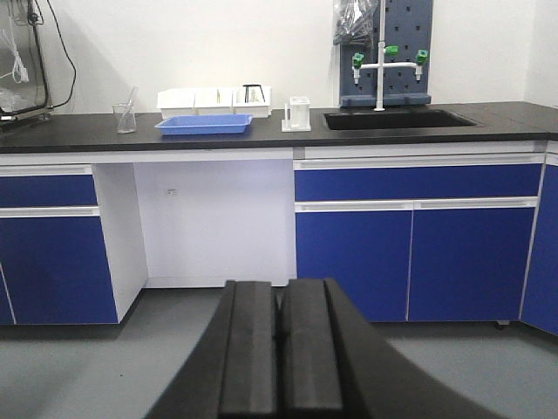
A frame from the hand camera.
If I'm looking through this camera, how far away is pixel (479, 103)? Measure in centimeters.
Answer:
202.4 centimeters
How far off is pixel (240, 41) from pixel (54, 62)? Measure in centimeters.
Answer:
88.8 centimeters
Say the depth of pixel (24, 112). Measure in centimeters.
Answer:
177.4 centimeters
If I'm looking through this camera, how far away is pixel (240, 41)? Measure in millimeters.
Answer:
1981 millimeters
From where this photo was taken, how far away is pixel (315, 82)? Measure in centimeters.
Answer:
202.1 centimeters
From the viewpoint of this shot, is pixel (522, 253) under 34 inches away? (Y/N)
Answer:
N
